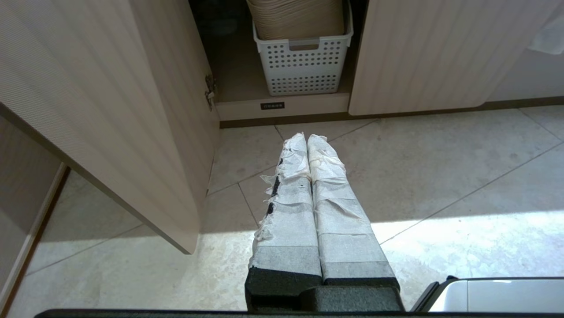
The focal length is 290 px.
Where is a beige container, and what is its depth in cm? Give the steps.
Location: (288, 19)
Opposite edges: (253, 20), (343, 20)
Apparent size = 343 - 253 = 90 px
Real size ≈ 23.8 cm
Distance = focal length × real size / apparent size = 290 × 23.8 / 90 = 76.7 cm
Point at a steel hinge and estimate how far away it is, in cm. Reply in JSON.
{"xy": [210, 81], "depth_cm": 79.7}
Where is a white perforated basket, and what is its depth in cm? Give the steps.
Location: (302, 71)
Opposite edges: (262, 64), (349, 44)
Apparent size = √((349 - 262)² + (64 - 44)²) = 89 px
Real size ≈ 23.8 cm
Distance = focal length × real size / apparent size = 290 × 23.8 / 89 = 77.6 cm
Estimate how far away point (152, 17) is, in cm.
49.7
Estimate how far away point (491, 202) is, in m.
0.741
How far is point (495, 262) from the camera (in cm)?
66.2
